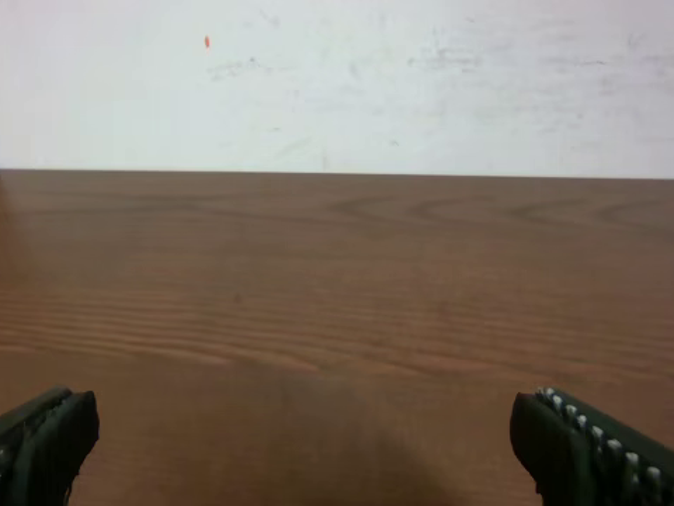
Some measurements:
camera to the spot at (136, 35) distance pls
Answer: 54.7cm.
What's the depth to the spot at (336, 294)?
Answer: 39.7cm.
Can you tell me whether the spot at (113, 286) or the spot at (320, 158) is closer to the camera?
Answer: The spot at (113, 286).
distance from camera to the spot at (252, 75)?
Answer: 56.5cm.
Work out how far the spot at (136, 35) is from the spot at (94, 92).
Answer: 10.0cm.
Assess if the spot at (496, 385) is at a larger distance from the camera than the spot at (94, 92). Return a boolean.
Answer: False
